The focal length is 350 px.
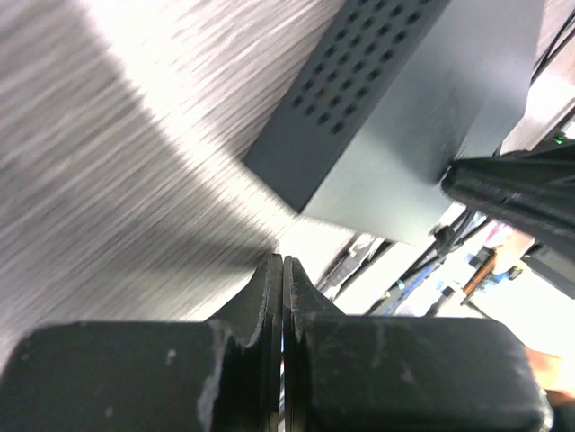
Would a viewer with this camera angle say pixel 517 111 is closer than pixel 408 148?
No

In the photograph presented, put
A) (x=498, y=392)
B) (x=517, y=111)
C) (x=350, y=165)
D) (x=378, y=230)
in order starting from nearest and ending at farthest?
(x=498, y=392), (x=350, y=165), (x=378, y=230), (x=517, y=111)

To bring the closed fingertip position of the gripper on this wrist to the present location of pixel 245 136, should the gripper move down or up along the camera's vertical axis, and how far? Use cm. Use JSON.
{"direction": "up", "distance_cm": 4.1}

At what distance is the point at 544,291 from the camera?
3533 millimetres

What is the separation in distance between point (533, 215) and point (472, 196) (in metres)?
0.02

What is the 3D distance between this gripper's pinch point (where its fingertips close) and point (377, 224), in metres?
0.04

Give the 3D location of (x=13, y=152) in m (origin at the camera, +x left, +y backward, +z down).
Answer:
(0.048, -0.060, -0.011)

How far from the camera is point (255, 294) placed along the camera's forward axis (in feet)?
0.32

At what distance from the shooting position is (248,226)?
0.12 meters

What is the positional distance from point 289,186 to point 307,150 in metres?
0.01

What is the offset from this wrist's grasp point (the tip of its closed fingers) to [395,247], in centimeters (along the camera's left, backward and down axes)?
(-9.4, -14.9, 0.7)

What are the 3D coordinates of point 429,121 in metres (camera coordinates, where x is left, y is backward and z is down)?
(-0.045, -0.112, -0.031)

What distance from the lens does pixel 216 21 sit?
71 mm

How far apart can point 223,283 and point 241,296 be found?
0.04m

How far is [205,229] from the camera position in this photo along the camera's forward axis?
10.9cm

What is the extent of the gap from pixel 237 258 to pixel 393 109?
0.252ft

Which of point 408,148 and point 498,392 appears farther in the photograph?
point 408,148

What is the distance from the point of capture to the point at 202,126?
85 mm

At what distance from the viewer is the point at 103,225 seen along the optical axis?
0.08m

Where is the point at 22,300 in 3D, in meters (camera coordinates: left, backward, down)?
(0.061, -0.079, 0.019)

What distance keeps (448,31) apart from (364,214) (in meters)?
0.06

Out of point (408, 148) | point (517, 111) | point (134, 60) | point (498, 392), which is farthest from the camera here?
point (517, 111)

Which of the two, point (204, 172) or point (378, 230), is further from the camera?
point (378, 230)

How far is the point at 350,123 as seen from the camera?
0.09 m

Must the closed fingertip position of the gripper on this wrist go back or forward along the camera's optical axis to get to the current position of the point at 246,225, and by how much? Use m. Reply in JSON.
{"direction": "back", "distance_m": 0.025}

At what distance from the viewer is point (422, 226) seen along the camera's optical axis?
198 mm

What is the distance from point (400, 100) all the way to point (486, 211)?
90mm
